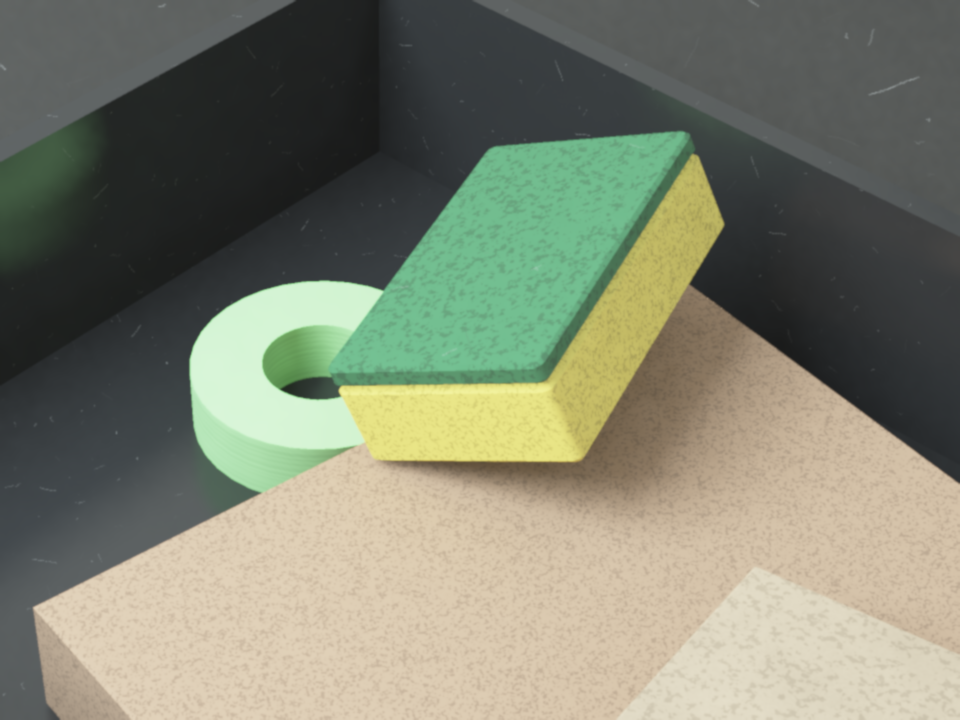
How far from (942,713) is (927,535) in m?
0.090

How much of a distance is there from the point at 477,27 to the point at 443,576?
0.657ft

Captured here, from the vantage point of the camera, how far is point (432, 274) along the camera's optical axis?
596mm

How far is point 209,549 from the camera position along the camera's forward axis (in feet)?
1.865

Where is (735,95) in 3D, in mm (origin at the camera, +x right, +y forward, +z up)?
(86, 791, 89)

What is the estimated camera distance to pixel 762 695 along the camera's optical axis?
49.3 cm

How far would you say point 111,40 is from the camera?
2.652ft

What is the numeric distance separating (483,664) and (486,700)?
0.011 metres

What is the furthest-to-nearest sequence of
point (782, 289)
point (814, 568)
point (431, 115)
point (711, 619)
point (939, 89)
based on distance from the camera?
1. point (939, 89)
2. point (431, 115)
3. point (782, 289)
4. point (814, 568)
5. point (711, 619)

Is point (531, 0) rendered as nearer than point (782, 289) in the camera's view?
No

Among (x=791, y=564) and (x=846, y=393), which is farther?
(x=846, y=393)

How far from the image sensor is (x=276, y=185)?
72.3cm

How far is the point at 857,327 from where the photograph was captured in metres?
0.650

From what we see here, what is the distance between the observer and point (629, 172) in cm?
60.0

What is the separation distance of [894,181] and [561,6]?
5.72 inches

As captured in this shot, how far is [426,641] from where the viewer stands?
0.547 meters

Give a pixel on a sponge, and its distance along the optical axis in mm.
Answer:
[530,301], 567 mm

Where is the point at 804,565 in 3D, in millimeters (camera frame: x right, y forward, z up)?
(78, 569, -50)
